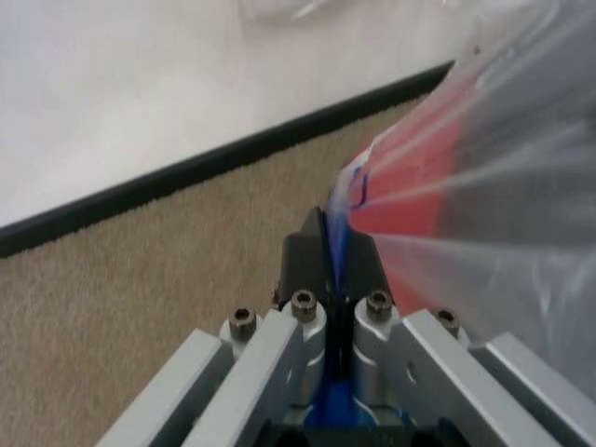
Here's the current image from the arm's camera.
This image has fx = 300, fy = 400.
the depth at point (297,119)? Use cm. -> 53.2 cm
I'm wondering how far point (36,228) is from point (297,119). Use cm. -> 42.6 cm
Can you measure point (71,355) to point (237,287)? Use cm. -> 23.7 cm
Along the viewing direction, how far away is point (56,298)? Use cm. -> 44.2 cm
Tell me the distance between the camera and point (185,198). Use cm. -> 51.4 cm
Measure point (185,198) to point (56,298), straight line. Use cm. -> 21.5 cm
